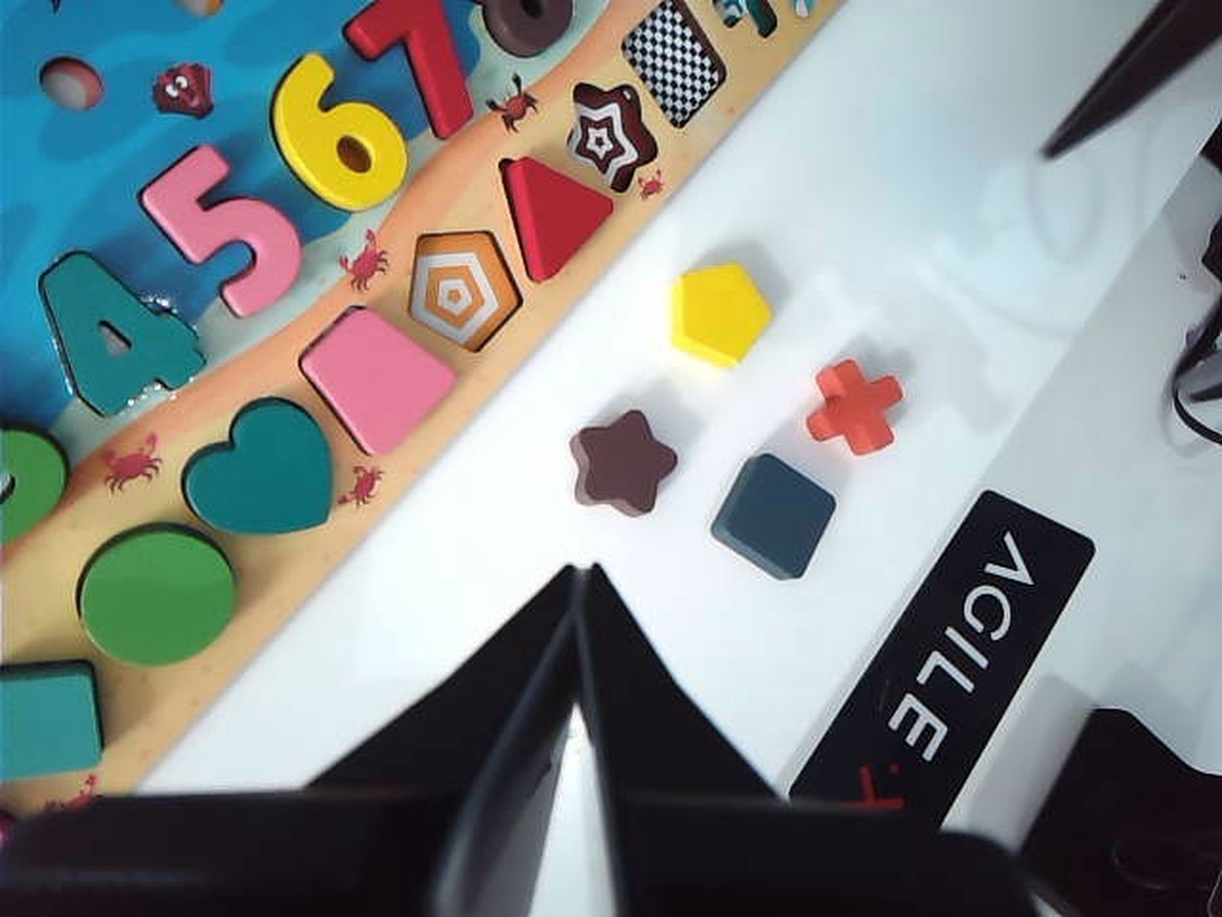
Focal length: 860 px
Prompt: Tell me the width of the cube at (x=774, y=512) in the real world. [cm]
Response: 3.4

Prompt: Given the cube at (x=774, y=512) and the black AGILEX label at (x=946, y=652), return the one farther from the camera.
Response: black AGILEX label

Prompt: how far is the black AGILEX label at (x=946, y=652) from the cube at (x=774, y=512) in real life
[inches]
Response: 4.8

